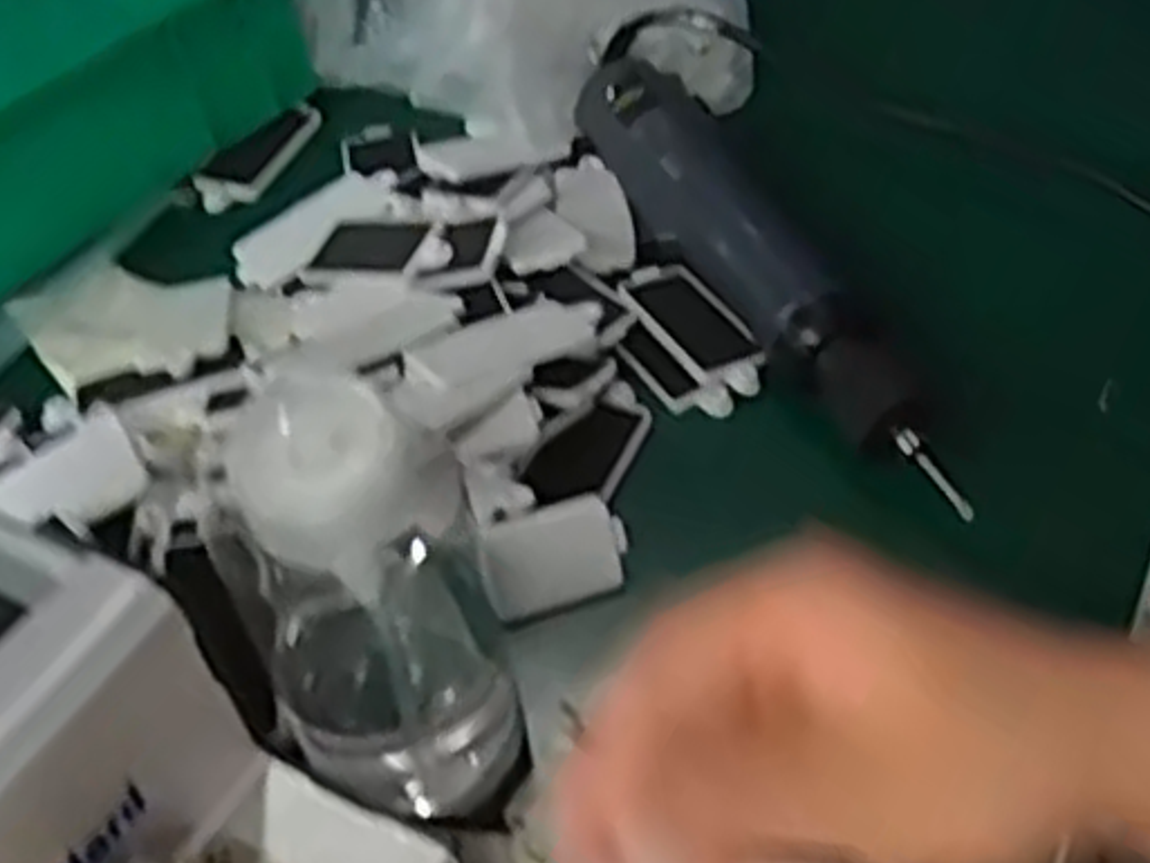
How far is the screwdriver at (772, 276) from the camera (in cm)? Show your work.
Edge pixels: (606, 49), (967, 523)
Physical size parallel to the image plane ≈ 22.6 cm
Apparent size = √((967 - 606)² + (523 - 49)²) = 596 px
Focal length ≈ 1380 px
Depth = focal length · physical size / apparent size = 1380 · 22.6 / 596 = 52.3 cm
